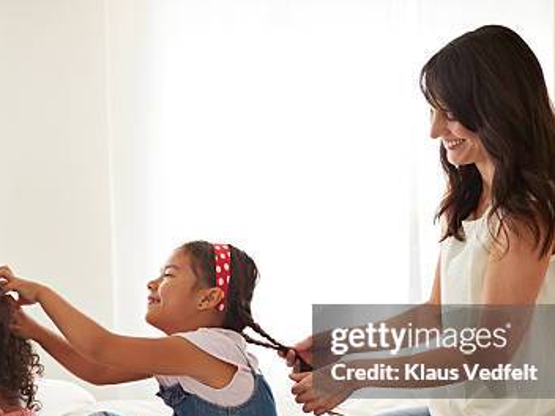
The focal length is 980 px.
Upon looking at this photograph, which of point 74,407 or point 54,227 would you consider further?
point 54,227

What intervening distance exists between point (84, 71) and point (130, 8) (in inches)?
11.8

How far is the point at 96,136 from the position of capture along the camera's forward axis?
12.1ft

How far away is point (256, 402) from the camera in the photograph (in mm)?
1671

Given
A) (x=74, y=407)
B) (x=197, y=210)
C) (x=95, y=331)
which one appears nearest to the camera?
(x=95, y=331)

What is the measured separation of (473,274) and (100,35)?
7.68 feet

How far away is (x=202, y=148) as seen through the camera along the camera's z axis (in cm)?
361

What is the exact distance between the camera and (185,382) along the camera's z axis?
5.41 feet

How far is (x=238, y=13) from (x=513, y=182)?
2.17 metres

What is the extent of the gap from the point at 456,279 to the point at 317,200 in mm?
1887

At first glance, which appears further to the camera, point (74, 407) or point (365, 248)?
point (365, 248)

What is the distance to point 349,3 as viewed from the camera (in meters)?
3.67

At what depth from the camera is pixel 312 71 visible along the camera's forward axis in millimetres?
3645

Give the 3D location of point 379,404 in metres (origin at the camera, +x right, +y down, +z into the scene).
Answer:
(0.25, 0.48, 2.38)

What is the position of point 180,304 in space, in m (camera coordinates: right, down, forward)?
(-0.18, 0.18, 1.77)

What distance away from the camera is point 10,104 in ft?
11.9

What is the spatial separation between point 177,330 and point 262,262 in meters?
1.83

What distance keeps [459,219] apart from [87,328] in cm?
74

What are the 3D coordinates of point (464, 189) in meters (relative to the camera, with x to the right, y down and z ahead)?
(0.35, -0.03, 1.88)

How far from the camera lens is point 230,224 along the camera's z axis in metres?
3.61

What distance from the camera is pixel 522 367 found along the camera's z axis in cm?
165

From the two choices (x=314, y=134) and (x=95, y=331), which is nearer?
(x=95, y=331)

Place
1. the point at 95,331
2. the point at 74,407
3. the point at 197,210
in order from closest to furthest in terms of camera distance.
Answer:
the point at 95,331, the point at 74,407, the point at 197,210
